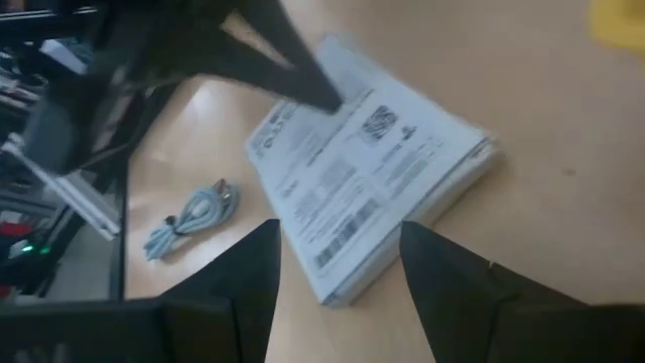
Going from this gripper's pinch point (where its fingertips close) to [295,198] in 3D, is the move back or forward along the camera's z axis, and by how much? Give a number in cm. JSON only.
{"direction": "forward", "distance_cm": 4.4}

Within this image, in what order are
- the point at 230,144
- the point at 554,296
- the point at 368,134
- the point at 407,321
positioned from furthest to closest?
1. the point at 230,144
2. the point at 368,134
3. the point at 407,321
4. the point at 554,296

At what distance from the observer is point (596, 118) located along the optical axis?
0.319 feet

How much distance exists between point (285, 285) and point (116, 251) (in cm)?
24.8

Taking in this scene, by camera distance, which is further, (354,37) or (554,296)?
(354,37)

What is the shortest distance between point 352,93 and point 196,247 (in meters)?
0.155

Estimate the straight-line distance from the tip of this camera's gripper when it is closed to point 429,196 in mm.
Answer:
29

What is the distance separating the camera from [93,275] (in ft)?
1.126

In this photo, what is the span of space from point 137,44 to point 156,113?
0.991 ft

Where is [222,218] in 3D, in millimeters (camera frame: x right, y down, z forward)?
(-64, 23, 210)

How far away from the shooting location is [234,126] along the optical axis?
25.2cm

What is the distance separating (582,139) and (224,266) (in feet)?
0.353

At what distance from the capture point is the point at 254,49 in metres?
0.127

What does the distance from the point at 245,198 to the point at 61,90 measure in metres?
0.110

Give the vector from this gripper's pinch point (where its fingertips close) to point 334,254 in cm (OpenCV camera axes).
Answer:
(-0.6, 0.9, 1.8)

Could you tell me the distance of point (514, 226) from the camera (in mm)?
102

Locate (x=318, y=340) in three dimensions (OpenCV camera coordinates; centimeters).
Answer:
(-0.1, 6.5, 13.6)

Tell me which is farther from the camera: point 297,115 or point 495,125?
point 297,115

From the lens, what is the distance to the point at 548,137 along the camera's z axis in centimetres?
10.4

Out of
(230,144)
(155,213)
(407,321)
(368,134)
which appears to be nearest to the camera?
(407,321)

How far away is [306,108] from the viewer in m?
0.170

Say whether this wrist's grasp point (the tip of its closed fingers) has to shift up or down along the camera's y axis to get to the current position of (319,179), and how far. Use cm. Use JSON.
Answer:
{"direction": "up", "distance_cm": 2.0}

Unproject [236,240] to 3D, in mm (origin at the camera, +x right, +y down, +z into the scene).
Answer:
(-52, 35, 200)

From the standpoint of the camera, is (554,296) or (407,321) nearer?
(554,296)

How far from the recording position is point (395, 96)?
13.4 cm

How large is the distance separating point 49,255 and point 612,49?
2.005 ft

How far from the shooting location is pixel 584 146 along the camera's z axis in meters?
0.097
